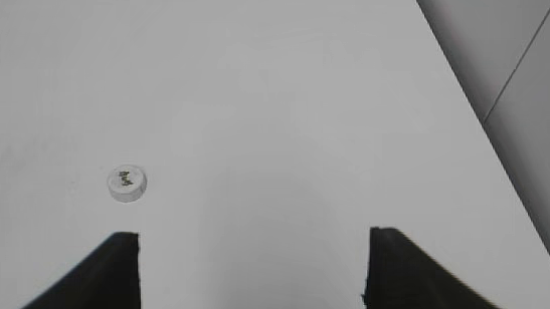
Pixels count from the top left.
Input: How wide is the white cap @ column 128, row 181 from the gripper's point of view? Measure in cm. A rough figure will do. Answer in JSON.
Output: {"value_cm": 3}
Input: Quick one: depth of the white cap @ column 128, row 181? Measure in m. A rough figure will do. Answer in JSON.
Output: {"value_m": 0.40}
